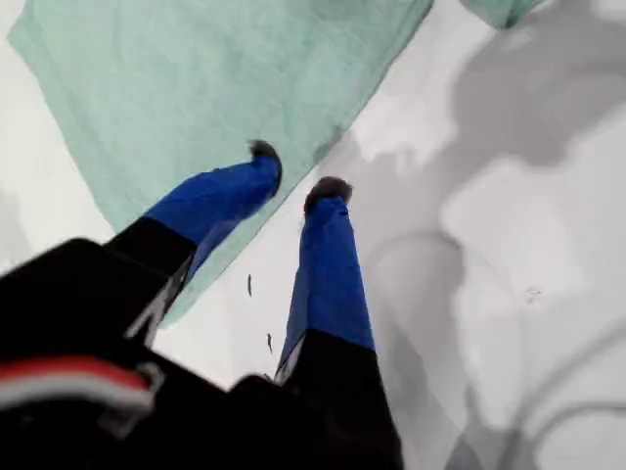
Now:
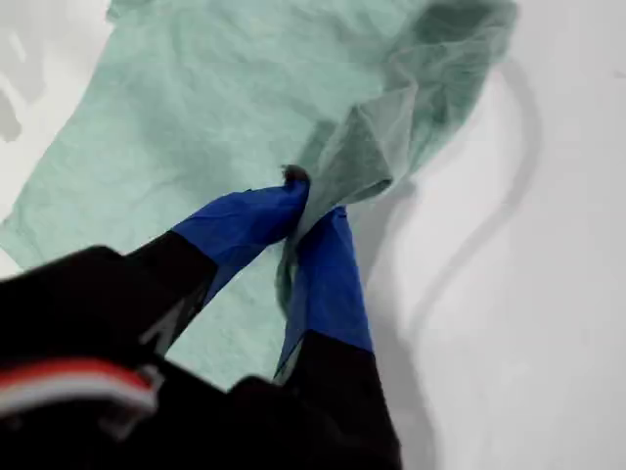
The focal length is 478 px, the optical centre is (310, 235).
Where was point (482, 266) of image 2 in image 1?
out of view
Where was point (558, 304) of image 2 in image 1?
out of view
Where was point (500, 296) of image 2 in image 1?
out of view
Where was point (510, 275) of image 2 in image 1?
out of view
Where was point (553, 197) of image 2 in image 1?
out of view
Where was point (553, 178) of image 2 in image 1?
out of view
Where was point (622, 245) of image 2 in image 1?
out of view
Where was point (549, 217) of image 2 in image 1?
out of view
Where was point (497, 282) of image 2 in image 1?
out of view
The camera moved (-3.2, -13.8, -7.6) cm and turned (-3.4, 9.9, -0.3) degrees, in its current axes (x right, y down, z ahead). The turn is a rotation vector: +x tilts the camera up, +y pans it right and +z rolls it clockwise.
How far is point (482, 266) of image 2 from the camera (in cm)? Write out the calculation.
Match in image 1: out of view, so can't triangulate
Depth by eye ≈ 24.8 cm
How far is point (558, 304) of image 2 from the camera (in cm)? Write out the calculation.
Match in image 1: out of view, so can't triangulate
Depth by eye ≈ 23.8 cm
